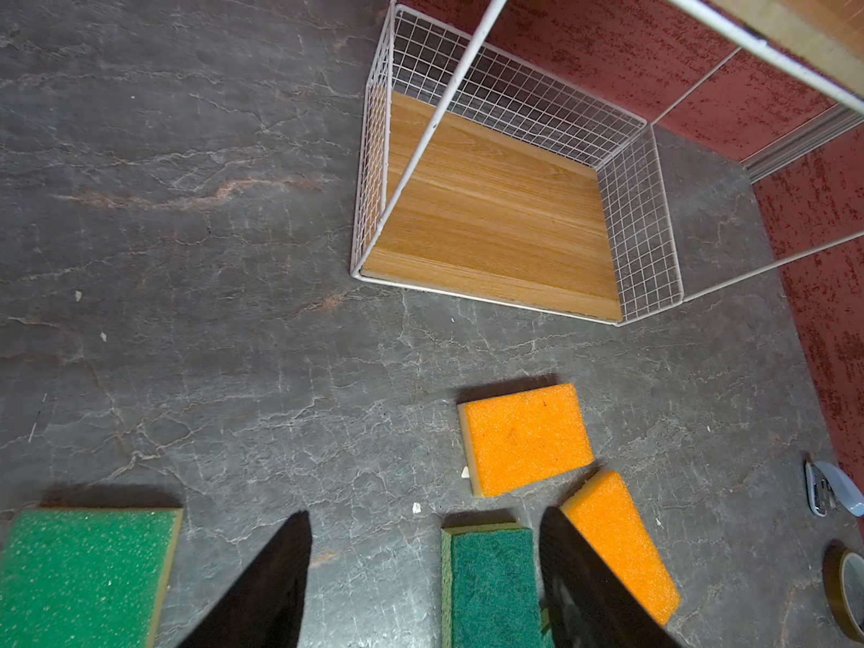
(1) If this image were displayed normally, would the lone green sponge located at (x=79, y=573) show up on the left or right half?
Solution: Left.
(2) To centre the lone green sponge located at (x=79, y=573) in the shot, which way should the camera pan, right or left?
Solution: Left.
